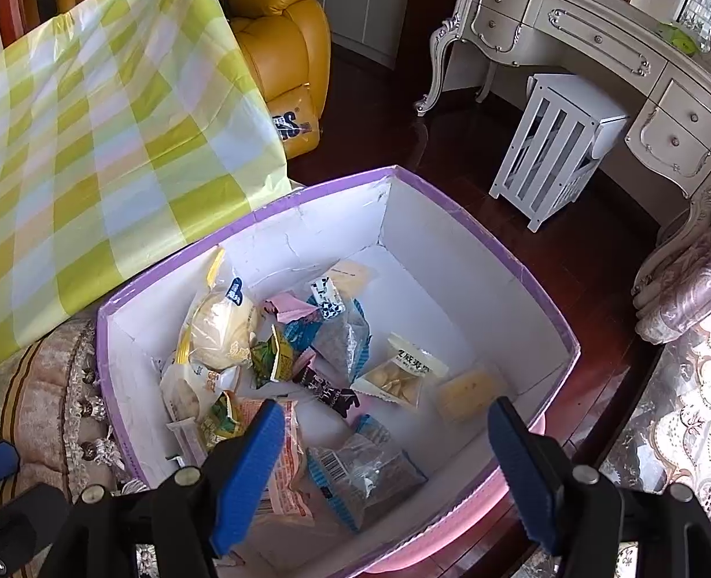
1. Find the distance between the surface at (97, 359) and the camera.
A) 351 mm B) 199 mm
B
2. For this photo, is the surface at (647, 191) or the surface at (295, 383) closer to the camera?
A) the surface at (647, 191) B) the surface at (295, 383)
B
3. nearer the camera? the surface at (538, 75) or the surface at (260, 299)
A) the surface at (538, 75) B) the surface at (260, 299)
B
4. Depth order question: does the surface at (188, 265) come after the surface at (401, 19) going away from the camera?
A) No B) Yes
A
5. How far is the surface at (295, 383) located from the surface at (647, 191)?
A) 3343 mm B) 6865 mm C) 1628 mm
C
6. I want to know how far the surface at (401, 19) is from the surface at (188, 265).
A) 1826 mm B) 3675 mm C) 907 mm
A
